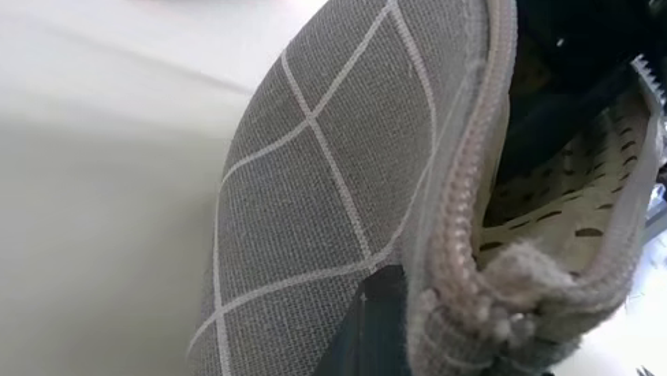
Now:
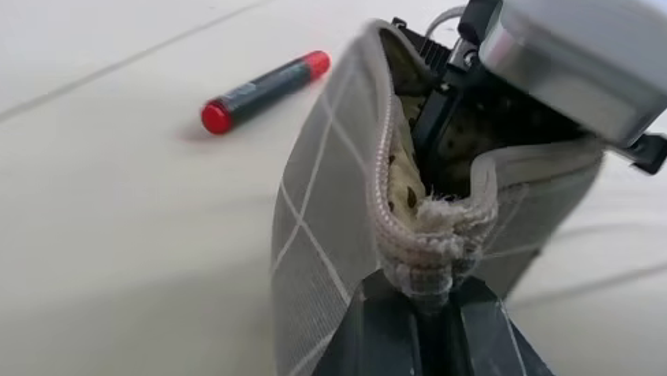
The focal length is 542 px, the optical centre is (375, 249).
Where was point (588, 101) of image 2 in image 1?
moved
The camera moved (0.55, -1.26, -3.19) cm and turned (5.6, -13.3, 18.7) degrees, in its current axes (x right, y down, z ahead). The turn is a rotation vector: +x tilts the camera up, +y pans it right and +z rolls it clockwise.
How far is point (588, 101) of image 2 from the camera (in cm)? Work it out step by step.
Same point in image 1: it moved, so can't triangulate
Depth by eye ≈ 11.5 cm
